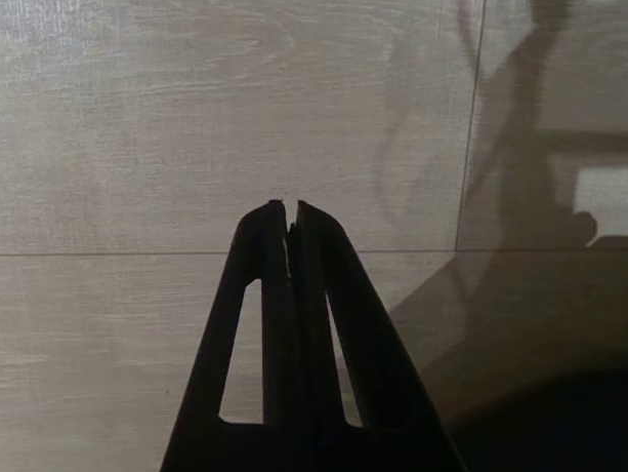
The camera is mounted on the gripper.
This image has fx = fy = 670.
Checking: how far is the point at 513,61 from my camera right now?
Close to 434 millimeters.

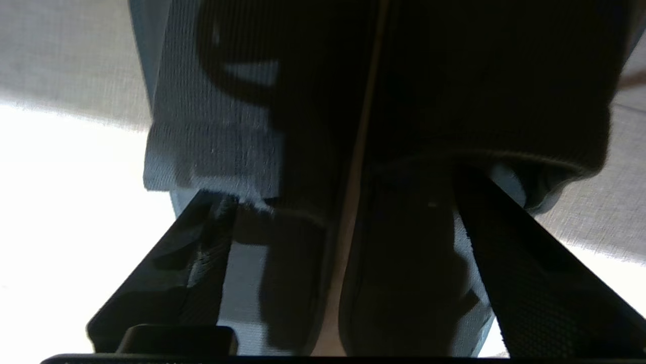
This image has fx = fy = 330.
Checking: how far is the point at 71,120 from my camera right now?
Close to 159 millimeters.

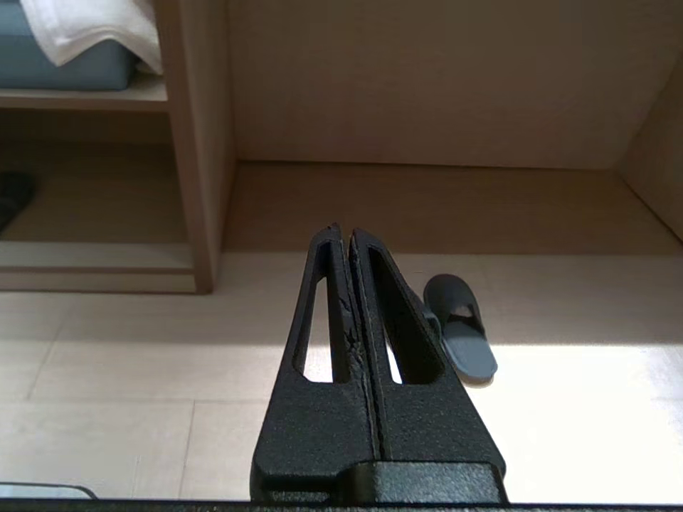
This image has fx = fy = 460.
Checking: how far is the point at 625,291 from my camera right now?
Close to 1082 millimeters.

